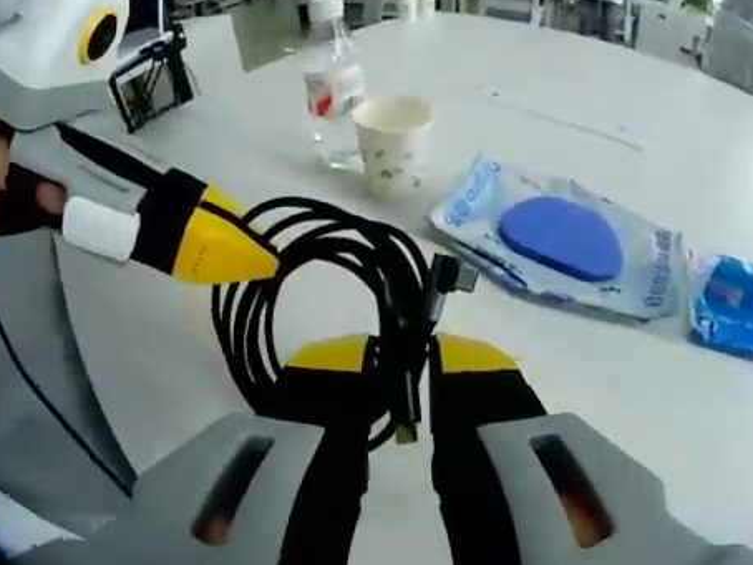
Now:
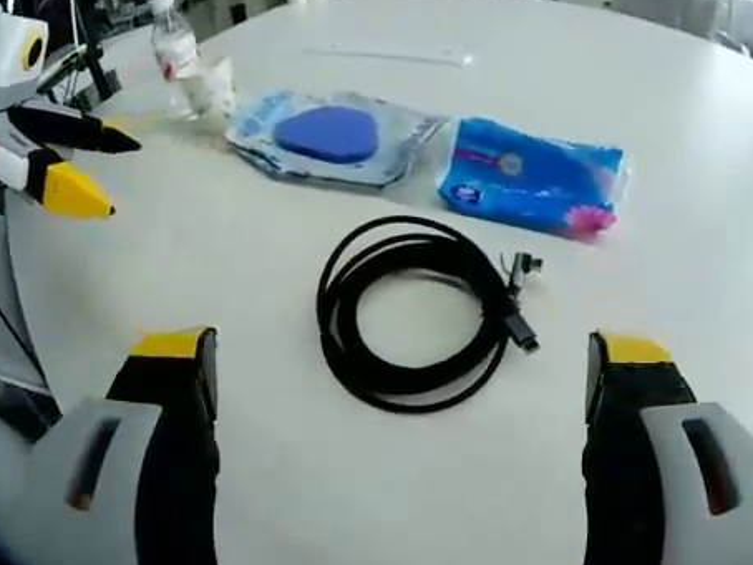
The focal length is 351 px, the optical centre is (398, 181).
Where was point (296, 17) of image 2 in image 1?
[416, 39]
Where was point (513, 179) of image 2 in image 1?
[734, 311]
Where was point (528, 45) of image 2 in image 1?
[683, 128]
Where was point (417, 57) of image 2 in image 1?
[595, 130]
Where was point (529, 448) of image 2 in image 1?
out of view
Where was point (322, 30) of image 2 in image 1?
[463, 66]
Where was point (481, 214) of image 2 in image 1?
[714, 346]
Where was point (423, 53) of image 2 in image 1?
[599, 126]
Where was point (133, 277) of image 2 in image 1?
hidden
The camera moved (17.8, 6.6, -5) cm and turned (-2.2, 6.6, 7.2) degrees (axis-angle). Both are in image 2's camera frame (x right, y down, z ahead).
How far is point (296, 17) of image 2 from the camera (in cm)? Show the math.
In image 1: (416, 39)
Lens distortion: too large to triangulate
Depth by eye ≈ 82.0 cm
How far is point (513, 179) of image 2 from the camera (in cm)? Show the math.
In image 1: (734, 311)
Lens distortion: too large to triangulate
Depth by eye ≈ 25.3 cm
